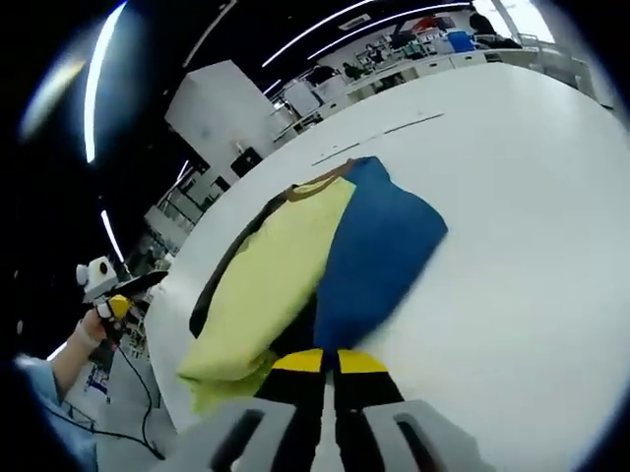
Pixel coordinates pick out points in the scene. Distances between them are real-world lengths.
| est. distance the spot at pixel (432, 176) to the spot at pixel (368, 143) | 0.193 metres |
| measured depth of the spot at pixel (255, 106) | 2.153 metres |
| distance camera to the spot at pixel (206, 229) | 0.847 metres |
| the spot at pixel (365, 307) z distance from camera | 0.123 metres |
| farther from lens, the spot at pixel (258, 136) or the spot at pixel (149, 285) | the spot at pixel (258, 136) |
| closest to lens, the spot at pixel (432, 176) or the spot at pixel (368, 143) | the spot at pixel (432, 176) |
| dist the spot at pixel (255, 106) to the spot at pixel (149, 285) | 2.801 metres |
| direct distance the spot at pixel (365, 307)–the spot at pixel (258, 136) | 2.699 metres |
